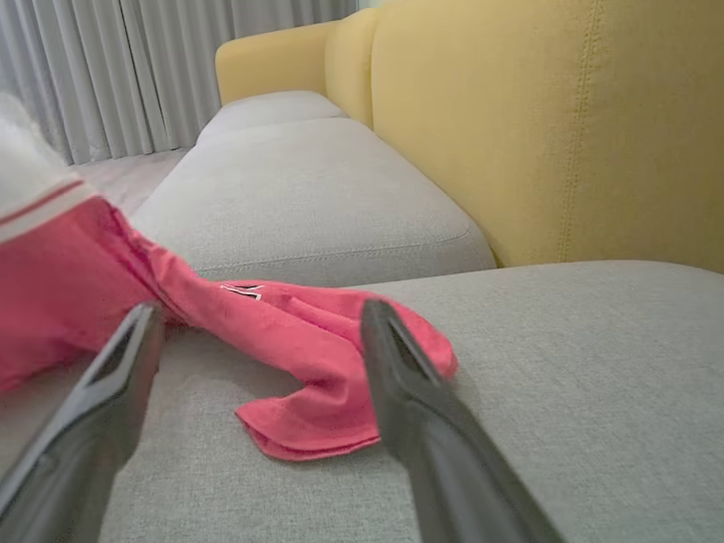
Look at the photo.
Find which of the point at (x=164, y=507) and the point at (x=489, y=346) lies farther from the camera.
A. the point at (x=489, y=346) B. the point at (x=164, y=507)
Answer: A.
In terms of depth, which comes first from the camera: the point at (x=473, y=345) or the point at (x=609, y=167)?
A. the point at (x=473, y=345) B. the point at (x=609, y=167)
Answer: A.
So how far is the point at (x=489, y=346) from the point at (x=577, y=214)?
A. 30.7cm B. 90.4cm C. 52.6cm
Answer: A.
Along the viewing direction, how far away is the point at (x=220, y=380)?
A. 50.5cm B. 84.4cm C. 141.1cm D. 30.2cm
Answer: D.
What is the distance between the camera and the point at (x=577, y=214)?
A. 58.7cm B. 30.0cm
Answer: A.
